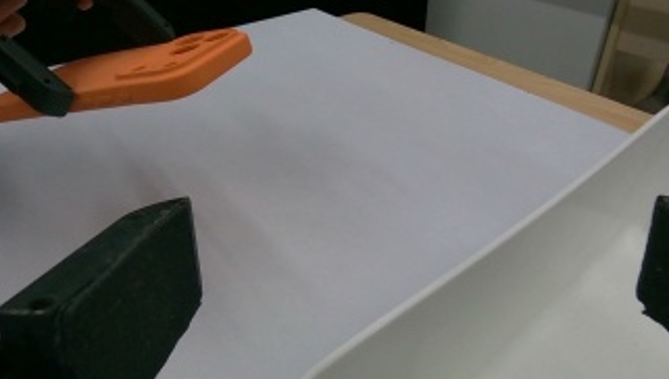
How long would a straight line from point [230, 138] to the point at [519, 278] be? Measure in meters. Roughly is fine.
I'd say 0.29 m.

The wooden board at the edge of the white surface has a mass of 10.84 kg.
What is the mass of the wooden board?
The wooden board has a mass of 10.84 kg.

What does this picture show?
An orange object is held by dark jaws above a white surface with a wooden edge, with part of a smooth white object at the lower right and dark gripper fingers in the foreground.

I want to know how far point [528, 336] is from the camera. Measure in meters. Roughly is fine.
Estimated at 0.23 m.

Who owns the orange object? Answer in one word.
Unknown

